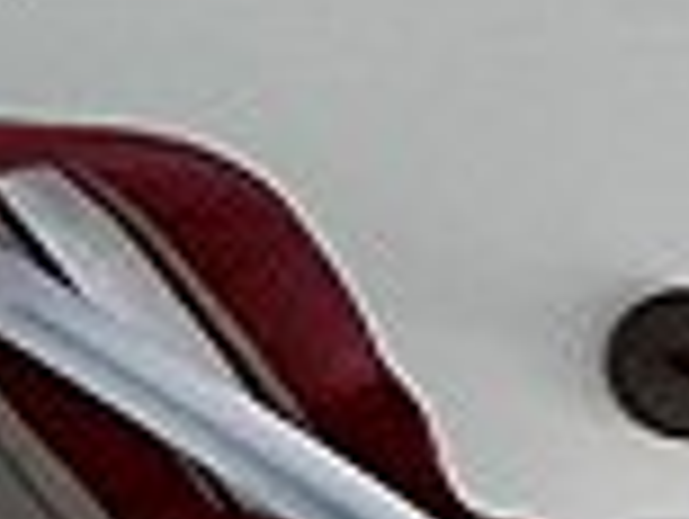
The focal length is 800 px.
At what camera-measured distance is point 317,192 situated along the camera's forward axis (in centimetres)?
24.9

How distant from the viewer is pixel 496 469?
0.239 metres

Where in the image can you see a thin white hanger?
(210,416)

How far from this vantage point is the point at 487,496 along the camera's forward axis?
0.781 ft

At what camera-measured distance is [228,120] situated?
249 mm

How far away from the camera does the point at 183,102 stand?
0.253 meters

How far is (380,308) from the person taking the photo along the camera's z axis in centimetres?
24.5
